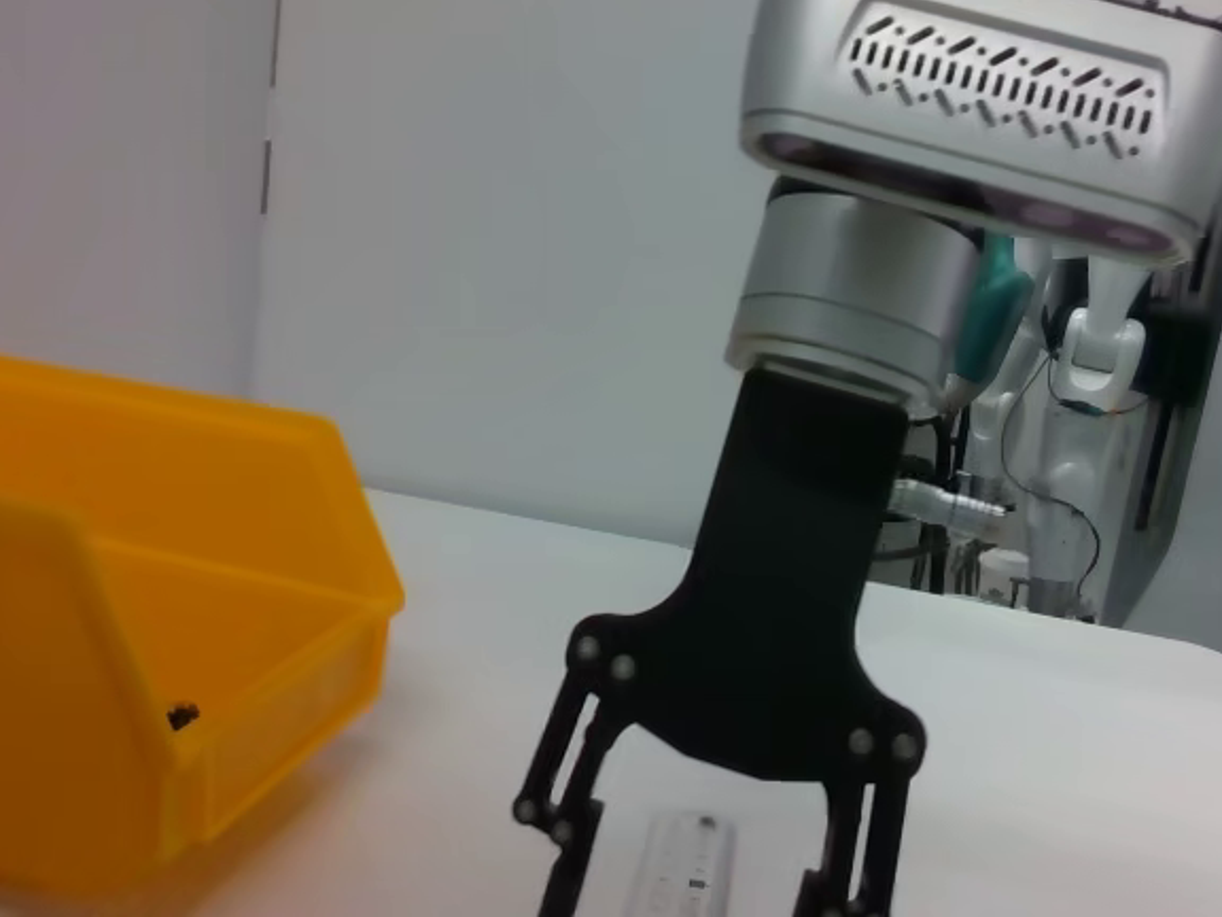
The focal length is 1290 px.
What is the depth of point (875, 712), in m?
0.270
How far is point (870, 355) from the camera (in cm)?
26.0
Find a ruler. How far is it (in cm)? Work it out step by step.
Position in the image: (686, 881)
Edges: (637, 863), (732, 863)
Size in the image = 732 - 637 = 95 px
True size ≈ 3.3 cm
Distance from the camera = focal length × true size / size in the image = 1290 × 3.3 / 95 = 44.8 cm
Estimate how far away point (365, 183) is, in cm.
78.0
